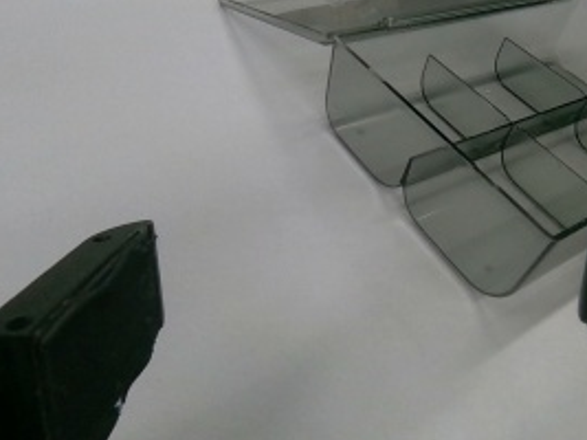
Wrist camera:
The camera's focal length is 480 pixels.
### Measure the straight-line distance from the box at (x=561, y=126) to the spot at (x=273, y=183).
0.150 metres

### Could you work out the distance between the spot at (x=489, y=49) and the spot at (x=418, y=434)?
0.213 metres

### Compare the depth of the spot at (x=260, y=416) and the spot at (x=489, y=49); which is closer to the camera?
the spot at (x=260, y=416)

